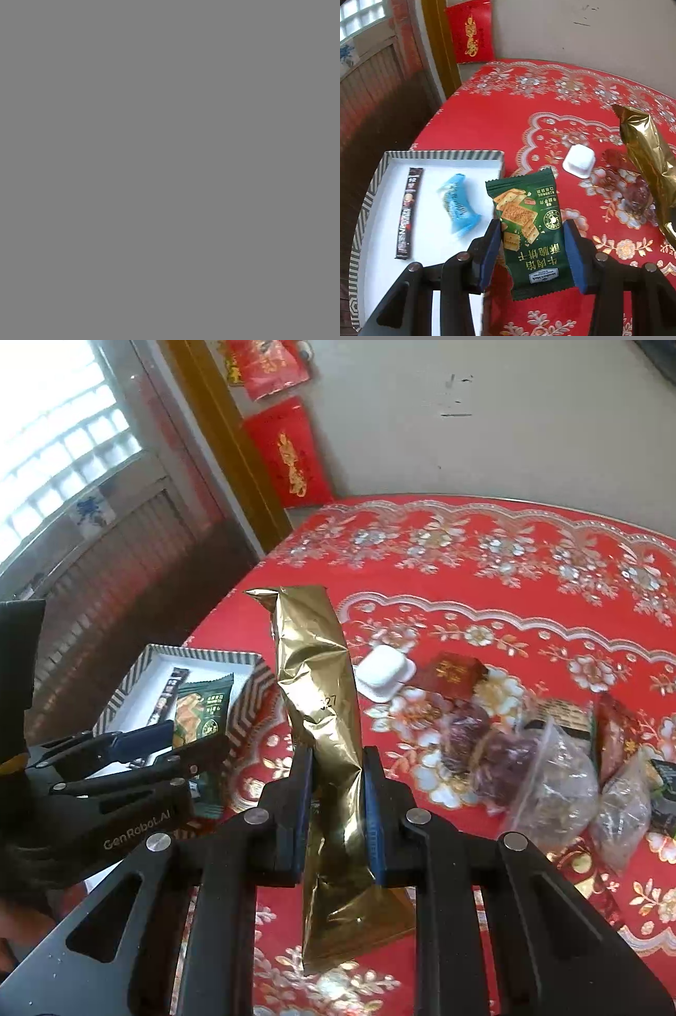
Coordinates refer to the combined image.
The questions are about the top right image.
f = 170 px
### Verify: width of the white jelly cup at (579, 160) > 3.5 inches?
No.

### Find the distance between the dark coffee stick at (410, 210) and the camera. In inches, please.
8 inches.

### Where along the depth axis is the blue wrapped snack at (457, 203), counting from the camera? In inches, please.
7 inches.

